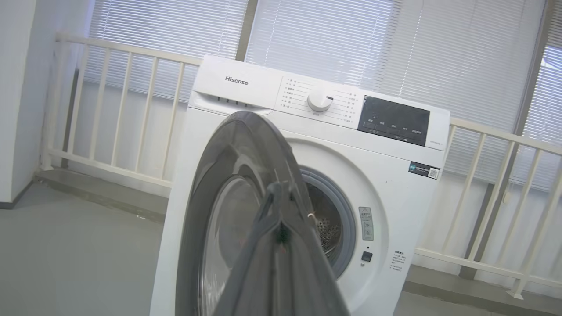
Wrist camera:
closest to lens, the white washing machine seen at column 246, row 88 or the white railing seen at column 110, row 110 - the white washing machine
the surface at column 439, row 229 distance from lens - 1231 millimetres
the surface at column 483, row 208 rearward offset from the surface at column 199, row 147 - 670 millimetres
sensor-to-surface at column 278, row 19 distance - 1123 millimetres
the white washing machine seen at column 246, row 88 → the white railing seen at column 110, row 110 length - 1117 millimetres
